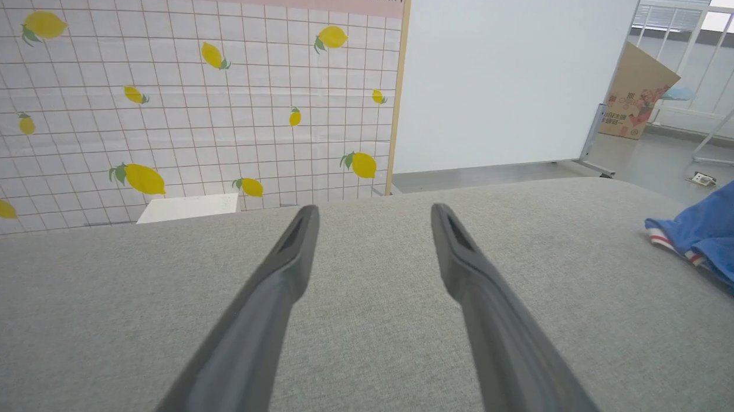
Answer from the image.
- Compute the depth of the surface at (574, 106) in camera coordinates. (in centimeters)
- Roughly 126.2 centimeters from the viewpoint.
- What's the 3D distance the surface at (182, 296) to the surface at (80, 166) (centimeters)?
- I'd say 72.7 centimeters.
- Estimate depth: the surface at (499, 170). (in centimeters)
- That's 136.5 centimeters.
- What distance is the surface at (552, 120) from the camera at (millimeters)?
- The depth is 1259 millimeters.
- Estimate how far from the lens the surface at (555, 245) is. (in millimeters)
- That's 299 millimeters.
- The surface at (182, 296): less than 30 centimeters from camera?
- Yes
